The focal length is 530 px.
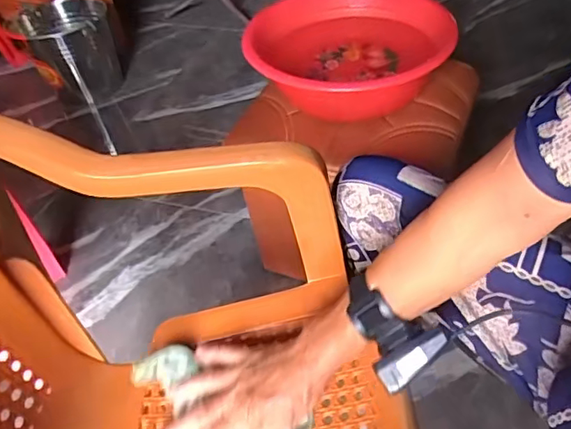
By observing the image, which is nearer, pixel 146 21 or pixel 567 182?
pixel 567 182

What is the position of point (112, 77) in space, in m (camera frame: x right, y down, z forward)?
(-0.512, -0.412, 1.632)

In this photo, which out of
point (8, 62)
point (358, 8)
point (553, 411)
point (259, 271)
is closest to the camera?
point (553, 411)

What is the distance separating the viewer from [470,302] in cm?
50.0

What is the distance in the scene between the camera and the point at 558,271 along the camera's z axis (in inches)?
18.62

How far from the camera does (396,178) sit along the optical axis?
1.765 ft

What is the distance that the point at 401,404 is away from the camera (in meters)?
0.493

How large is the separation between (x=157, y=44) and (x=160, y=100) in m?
0.335

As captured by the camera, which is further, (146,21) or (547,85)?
(146,21)

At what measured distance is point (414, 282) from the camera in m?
0.425

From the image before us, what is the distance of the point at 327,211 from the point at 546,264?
0.718 ft

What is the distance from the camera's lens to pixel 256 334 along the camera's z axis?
0.578 meters

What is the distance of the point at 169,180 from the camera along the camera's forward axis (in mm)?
495

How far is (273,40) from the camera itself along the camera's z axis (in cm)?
83.3

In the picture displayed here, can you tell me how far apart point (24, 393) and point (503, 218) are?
42.5 centimetres

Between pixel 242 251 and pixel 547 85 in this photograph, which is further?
pixel 547 85

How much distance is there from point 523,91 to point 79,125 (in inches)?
50.25

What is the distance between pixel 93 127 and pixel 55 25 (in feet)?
1.020

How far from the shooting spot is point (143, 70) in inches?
64.76

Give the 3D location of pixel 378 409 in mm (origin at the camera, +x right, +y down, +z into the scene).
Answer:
(88, 181, 498)

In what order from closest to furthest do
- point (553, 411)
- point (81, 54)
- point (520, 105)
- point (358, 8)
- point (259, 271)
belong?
point (553, 411) → point (358, 8) → point (259, 271) → point (520, 105) → point (81, 54)

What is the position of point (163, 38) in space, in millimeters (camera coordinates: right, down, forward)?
(-410, -599, 1822)

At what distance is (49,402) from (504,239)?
0.419 metres
